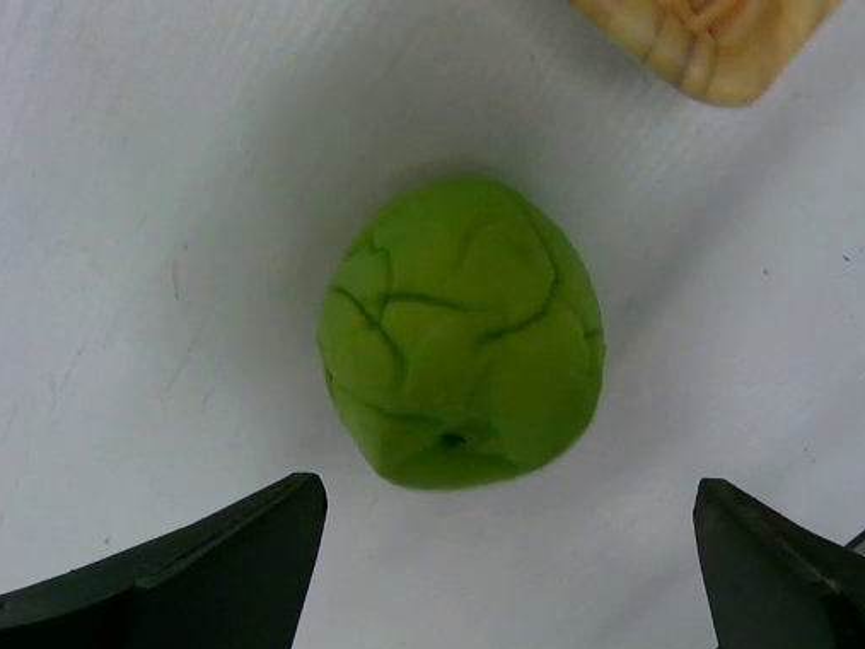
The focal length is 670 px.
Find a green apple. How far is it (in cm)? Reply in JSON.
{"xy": [463, 333], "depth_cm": 12.8}
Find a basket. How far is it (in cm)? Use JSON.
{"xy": [714, 35], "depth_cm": 12.2}
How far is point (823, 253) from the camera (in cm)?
20.8
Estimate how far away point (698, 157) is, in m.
0.178
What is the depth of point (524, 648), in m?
0.314
